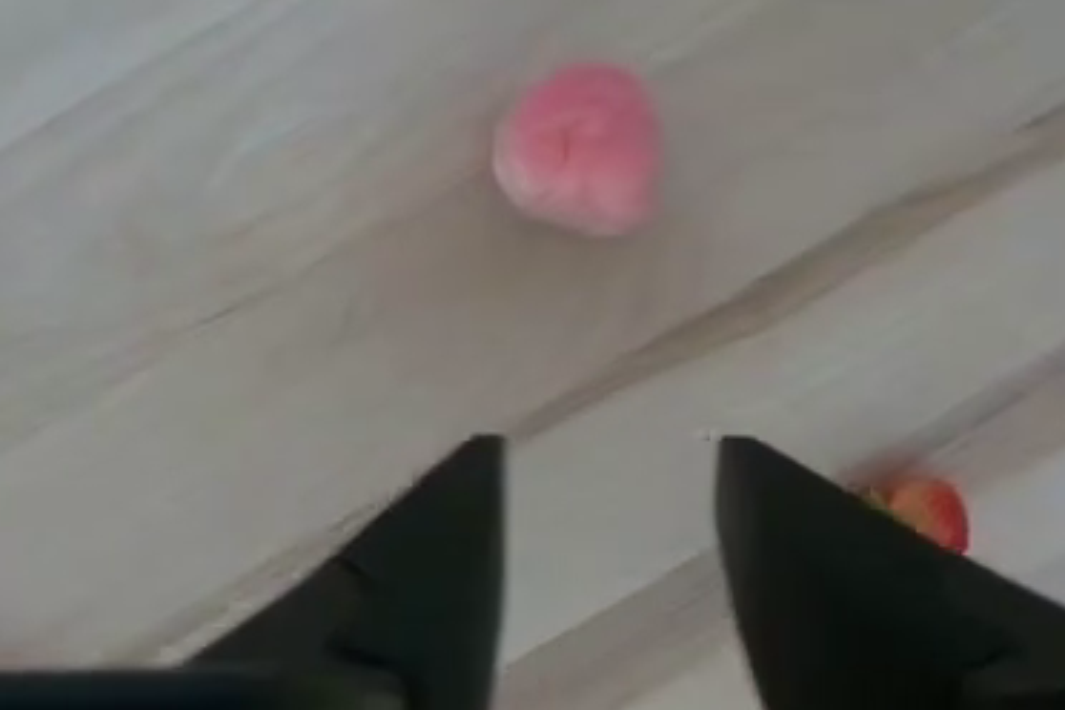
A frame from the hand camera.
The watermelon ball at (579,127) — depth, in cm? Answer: 15.5 centimeters.
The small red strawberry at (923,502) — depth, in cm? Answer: 18.9 centimeters.
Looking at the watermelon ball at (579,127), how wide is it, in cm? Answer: 2.9 centimeters.
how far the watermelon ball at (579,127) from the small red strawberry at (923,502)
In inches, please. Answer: 4.2 inches.
